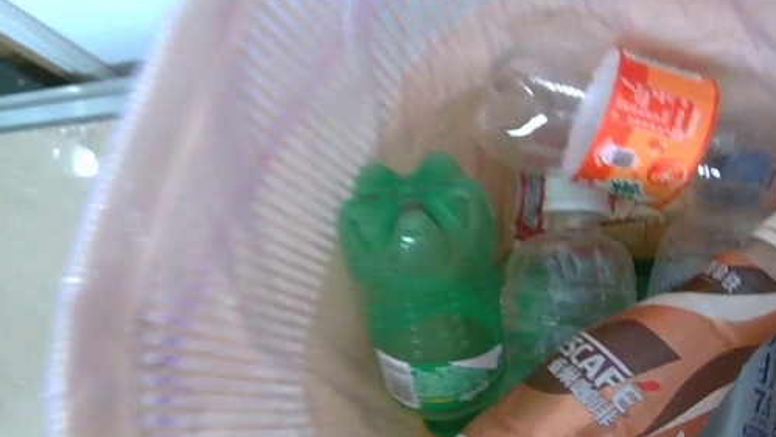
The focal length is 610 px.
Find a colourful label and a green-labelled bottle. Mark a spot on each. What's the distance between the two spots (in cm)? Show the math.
Colourful label: pixel (657, 126), depth ≈ 23.6 cm
Green-labelled bottle: pixel (415, 232), depth ≈ 21.8 cm
Difference in the image plane ≈ 10.3 cm
Depth difference = 23.6 − 21.8 = 1.8 cm
Total distance = √(difference in the image plane² + depth difference²) = √(10.3² + 1.8²) = 10.5 cm
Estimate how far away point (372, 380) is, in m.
0.27
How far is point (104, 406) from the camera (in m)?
0.15
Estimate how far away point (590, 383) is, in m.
0.22
